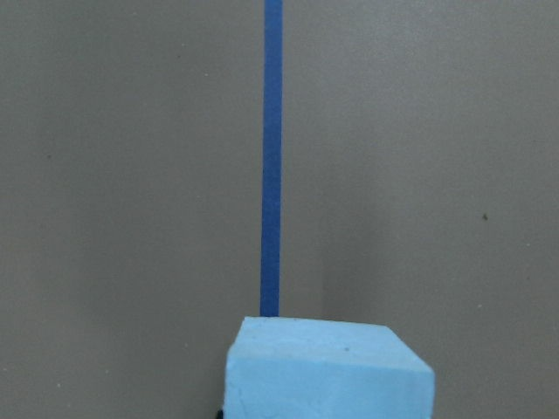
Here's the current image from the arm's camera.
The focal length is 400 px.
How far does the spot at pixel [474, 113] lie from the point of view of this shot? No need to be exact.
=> Looks like 21 centimetres.
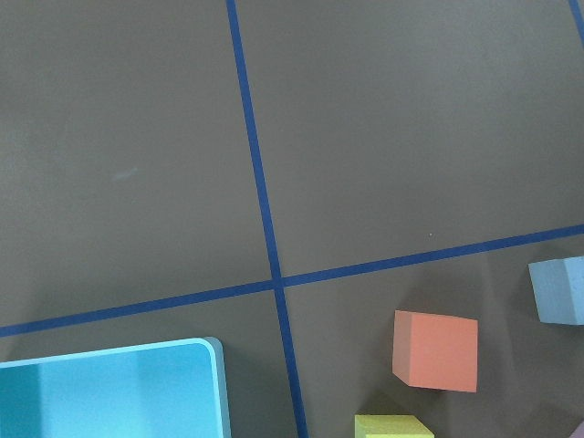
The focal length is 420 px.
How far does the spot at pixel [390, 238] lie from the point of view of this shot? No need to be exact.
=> Looks like 45 centimetres.
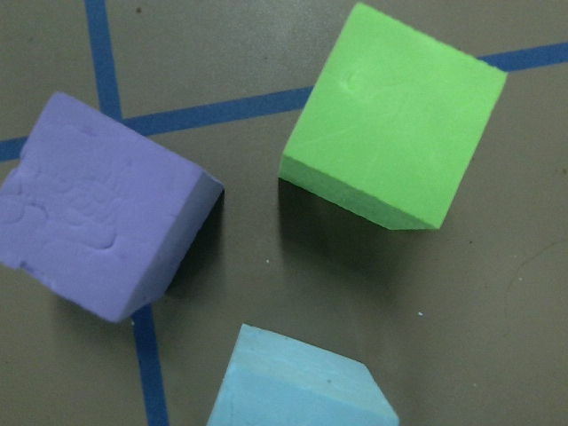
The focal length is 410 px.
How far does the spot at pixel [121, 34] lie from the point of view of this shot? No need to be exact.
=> Looks like 20 centimetres.
